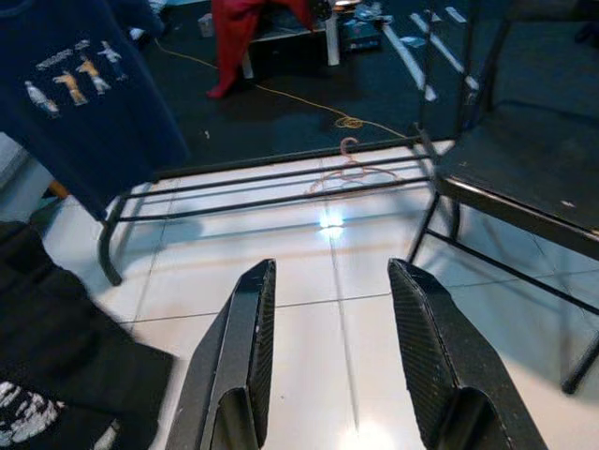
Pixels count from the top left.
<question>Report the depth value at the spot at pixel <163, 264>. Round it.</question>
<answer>112 cm.</answer>
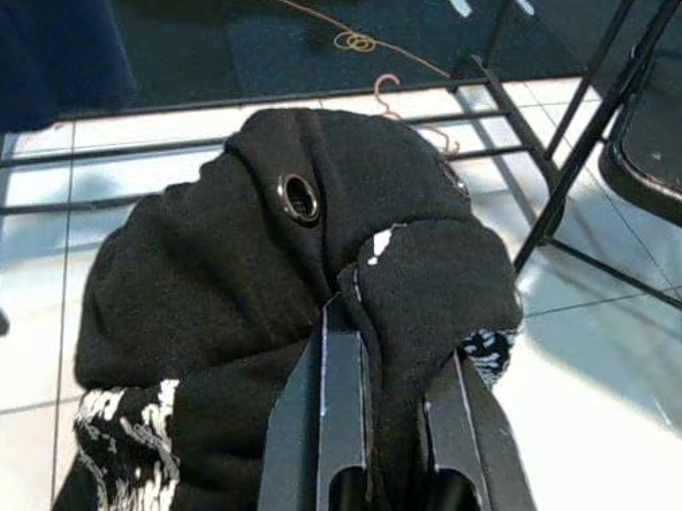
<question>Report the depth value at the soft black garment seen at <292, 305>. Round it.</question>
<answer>12 cm.</answer>
